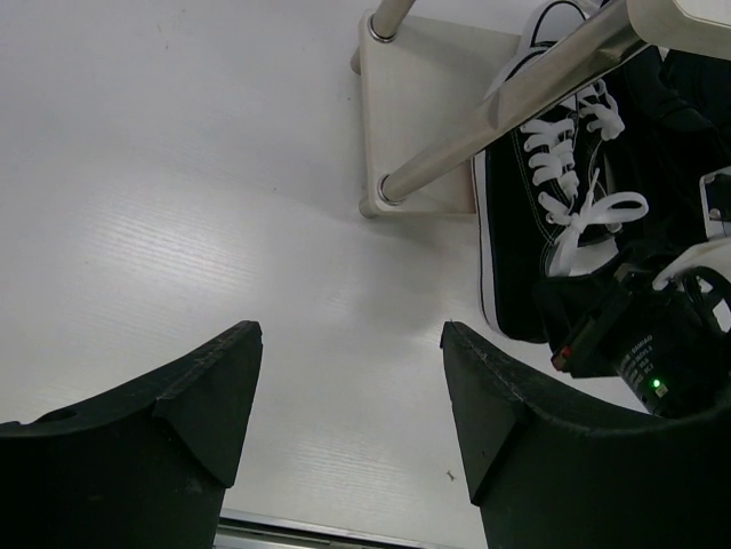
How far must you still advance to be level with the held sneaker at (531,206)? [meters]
0.212 m along the approach axis.
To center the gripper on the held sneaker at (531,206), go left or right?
Right!
